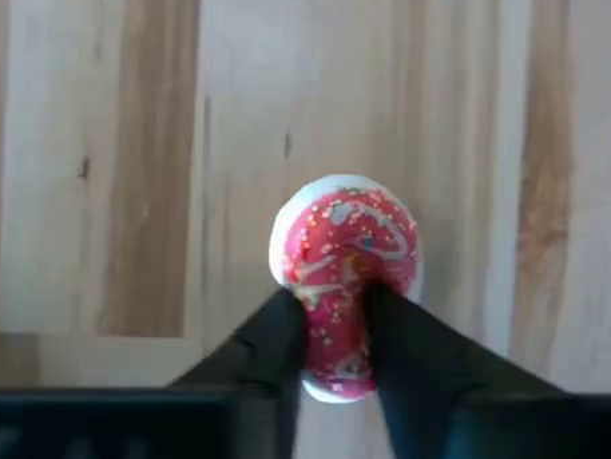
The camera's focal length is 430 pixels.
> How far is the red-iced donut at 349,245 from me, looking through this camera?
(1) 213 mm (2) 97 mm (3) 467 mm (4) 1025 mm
(2)
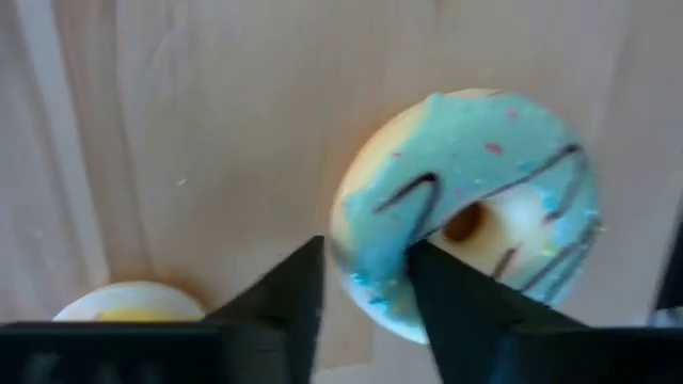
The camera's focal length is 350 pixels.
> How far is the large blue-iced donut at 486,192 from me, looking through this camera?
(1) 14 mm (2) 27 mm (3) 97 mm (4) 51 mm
(3)
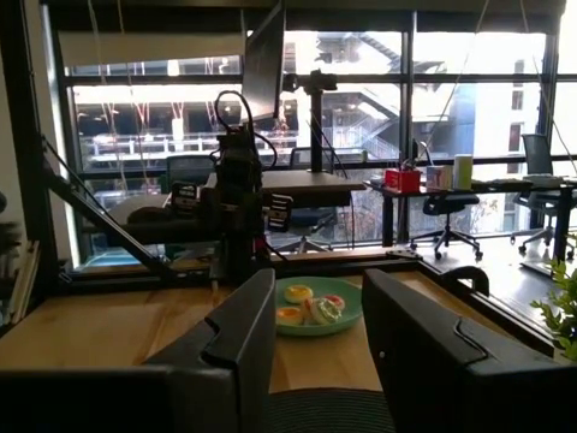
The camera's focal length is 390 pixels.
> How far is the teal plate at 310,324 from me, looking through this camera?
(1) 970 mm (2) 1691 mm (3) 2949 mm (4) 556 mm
(4)
